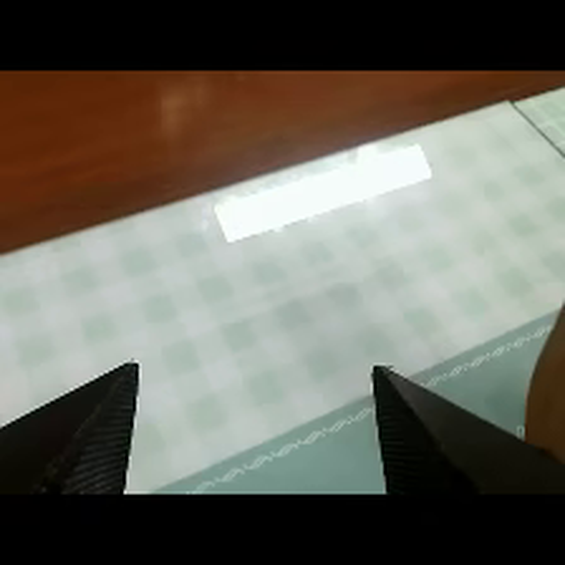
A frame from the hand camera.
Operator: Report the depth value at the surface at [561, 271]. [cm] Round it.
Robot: 86cm.
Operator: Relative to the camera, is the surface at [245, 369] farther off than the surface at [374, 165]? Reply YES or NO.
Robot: NO.
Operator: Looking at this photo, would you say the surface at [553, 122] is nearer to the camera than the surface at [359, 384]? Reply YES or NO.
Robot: NO.
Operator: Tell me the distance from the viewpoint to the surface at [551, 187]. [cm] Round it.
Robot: 95cm.
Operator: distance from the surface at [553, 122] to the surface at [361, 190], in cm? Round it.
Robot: 39cm.
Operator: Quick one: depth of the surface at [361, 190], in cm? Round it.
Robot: 91cm.
